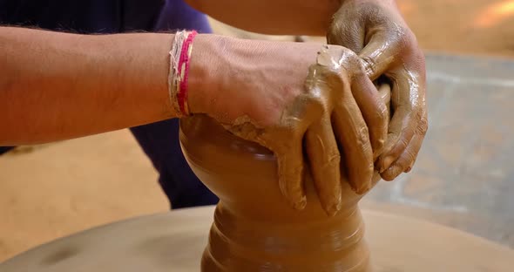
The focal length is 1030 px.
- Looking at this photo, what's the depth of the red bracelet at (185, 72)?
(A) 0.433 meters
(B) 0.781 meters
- (B) 0.781 meters
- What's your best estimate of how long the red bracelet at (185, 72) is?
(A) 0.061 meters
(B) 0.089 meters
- (A) 0.061 meters
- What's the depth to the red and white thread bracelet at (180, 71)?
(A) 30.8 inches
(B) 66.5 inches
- (A) 30.8 inches
